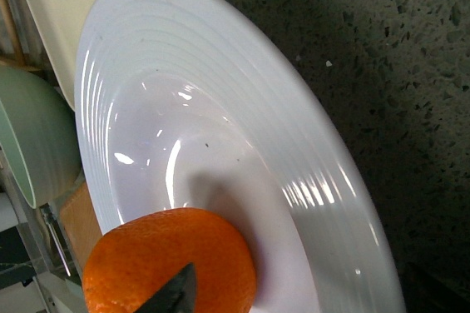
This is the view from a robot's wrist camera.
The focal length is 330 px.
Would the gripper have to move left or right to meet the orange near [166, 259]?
left
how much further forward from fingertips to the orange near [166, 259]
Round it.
2 centimeters
